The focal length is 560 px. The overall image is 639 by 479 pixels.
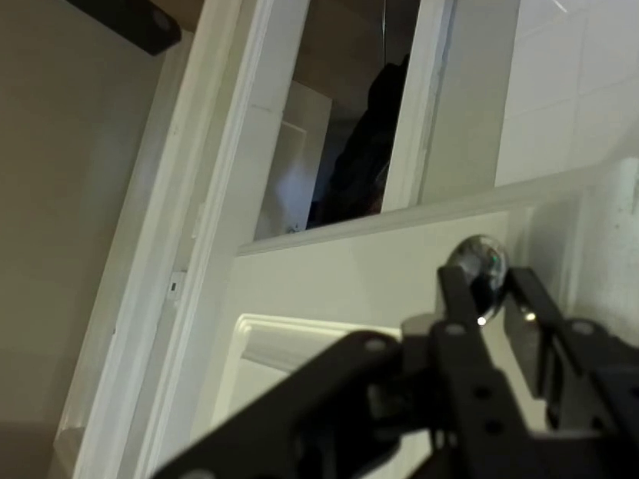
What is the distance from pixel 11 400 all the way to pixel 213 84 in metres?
1.739

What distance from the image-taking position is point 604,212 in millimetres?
167

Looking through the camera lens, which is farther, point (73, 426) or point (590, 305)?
point (73, 426)

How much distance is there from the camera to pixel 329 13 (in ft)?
8.503

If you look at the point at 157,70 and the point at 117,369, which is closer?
the point at 117,369

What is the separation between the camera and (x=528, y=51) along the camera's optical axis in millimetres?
703

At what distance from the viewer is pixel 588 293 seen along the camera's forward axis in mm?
163

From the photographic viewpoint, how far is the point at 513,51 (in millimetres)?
731

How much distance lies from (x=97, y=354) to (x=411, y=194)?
2367 millimetres

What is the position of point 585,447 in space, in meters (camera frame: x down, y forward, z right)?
(0.034, 0.088, 0.044)

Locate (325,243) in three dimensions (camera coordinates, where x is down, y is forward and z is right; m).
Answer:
(0.002, 0.344, 0.004)

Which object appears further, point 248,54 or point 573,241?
point 248,54

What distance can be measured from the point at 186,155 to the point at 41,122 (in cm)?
122.7

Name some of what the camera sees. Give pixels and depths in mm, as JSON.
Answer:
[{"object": "chrome knob", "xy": [477, 255], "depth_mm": 180}]

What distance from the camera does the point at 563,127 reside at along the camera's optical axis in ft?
2.032

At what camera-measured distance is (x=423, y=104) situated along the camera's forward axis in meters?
0.869

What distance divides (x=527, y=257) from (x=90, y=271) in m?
2.997

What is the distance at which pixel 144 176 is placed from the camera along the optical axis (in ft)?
9.962
